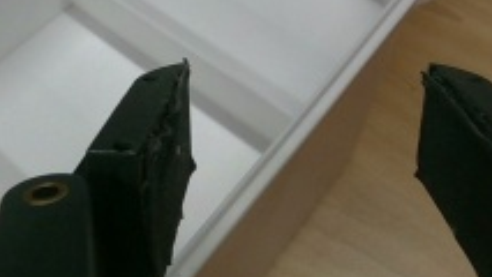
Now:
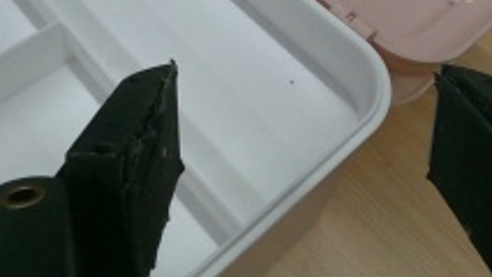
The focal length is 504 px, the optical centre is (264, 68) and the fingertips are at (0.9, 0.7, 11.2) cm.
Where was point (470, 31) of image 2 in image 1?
out of view
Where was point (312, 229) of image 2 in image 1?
[347, 166]
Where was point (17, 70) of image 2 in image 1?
[13, 20]
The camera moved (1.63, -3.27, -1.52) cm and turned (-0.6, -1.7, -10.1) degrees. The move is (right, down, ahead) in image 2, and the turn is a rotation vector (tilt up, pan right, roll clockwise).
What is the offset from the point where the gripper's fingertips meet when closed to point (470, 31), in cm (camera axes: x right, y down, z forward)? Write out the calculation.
In image 1: out of view, so can't triangulate
Estimated depth ~ 22.4 cm
Right of the camera = (x - centre x) * depth / focal length = (470 - 264) * 22.4 / 504 = 9.2 cm
Down from the camera = (y - centre y) * depth / focal length = (31 - 68) * 22.4 / 504 = -1.6 cm
From the fingertips = (right, down, depth) - fingertips = (9.2, -1.6, 22.4) - (0.9, 0.7, 11.2) = (8.3, -2.3, 11.2) cm
If I closed now, would that point be between the fingertips? no
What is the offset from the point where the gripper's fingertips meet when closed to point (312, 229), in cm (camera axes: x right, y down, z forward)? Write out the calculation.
In image 1: (347, 166)
Lens distortion: small
Corrected for the turn = (347, 166) rotated by (0.6, 1.7, 10.1) degrees = (344, 175)
Shift in y = 175 - 229 = -54 px
Pixels from centre = 175 - 68 = 107 px
Depth = (focal length * move down - pixels from centre * move ahead) / shift = (504 * (-3.27) - 107 * (-1.52)) / (-54) = (-1648.08 - (-162.64)) / (-54) = -1485.44 / (-54) = 27.5 cm
Right of the camera = (x - centre x) * depth / focal length = (312 - 264) * 27.5 / 504 = 2.6 cm
Down from the camera = (y - centre y) * depth / focal length = (229 - 68) * 27.5 / 504 = 8.8 cm
From the fingertips = (right, down, depth) - fingertips = (2.6, 8.8, 27.5) - (0.9, 0.7, 11.2) = (1.7, 8.1, 16.3) cm
If I closed now, would that point be between the fingertips? no
